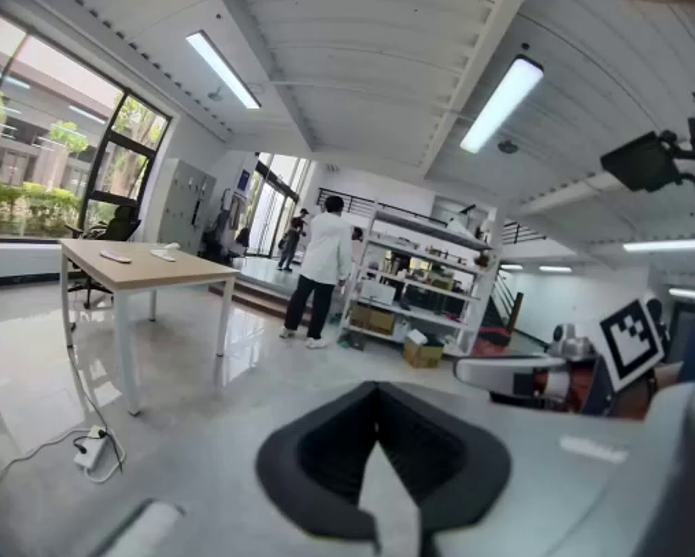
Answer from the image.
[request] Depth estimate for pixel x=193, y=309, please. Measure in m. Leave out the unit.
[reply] 2.138
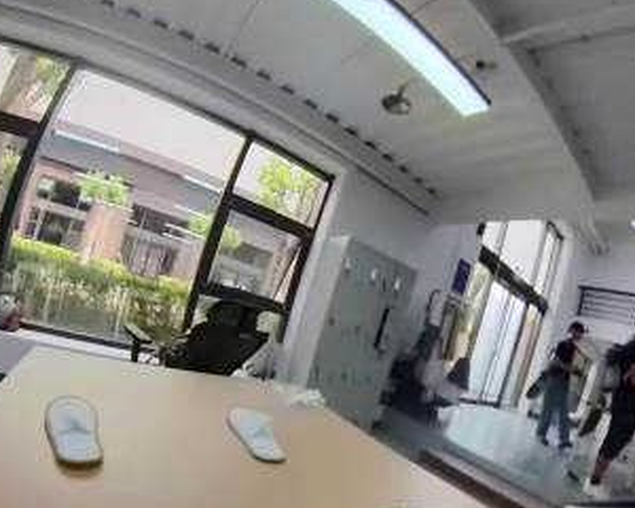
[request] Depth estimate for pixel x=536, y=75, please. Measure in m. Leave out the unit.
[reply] 1.488
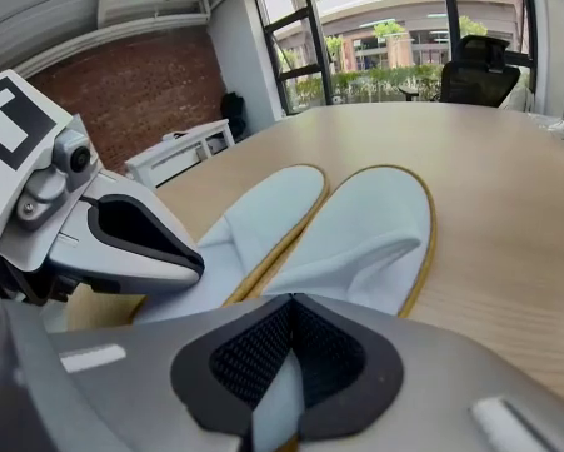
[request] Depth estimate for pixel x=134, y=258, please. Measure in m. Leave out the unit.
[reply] 0.100
